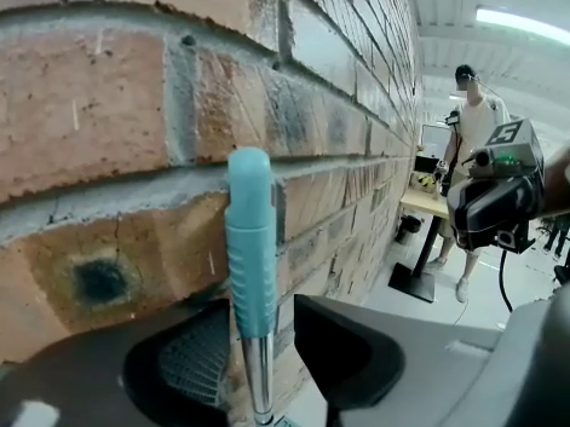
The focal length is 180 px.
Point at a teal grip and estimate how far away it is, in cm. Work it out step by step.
Location: (249, 217)
Opposite edges: (226, 242), (275, 242)
Size in pixels = 275 - 226 = 49 px
True size ~ 2.3 cm
Depth = focal length * true size / size in pixels = 180 * 2.3 / 49 = 8.4 cm
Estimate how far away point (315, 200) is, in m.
0.153
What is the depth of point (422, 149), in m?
2.480
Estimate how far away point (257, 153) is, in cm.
7.9
